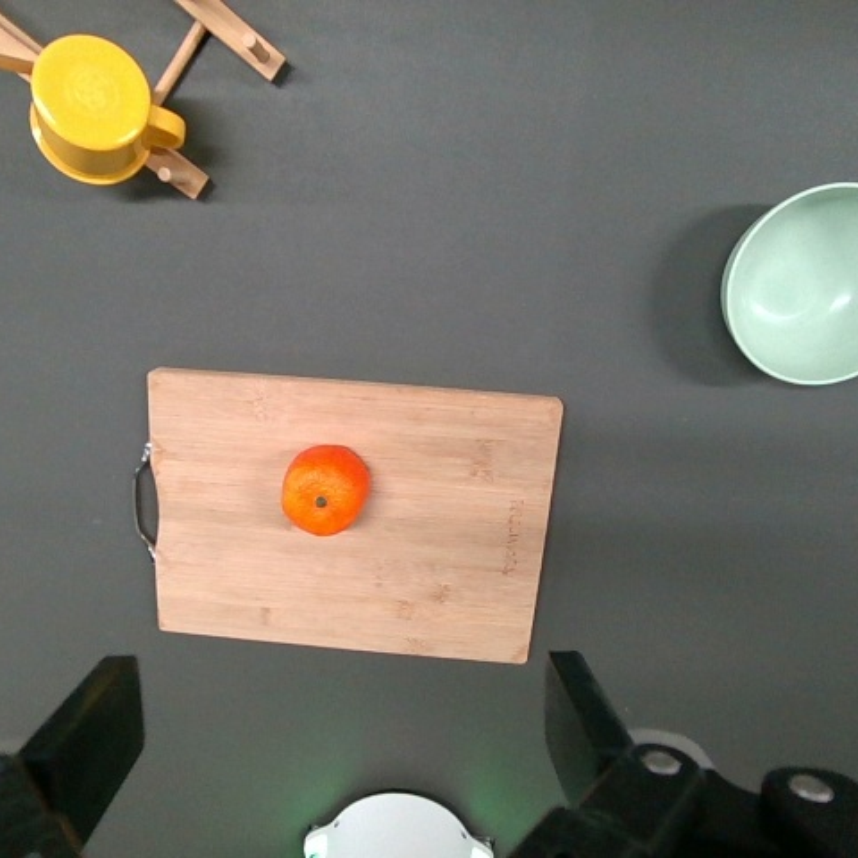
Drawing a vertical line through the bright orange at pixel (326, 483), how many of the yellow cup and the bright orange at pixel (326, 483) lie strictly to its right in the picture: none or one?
none
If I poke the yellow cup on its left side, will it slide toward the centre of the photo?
yes
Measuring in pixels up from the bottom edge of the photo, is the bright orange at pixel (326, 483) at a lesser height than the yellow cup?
yes
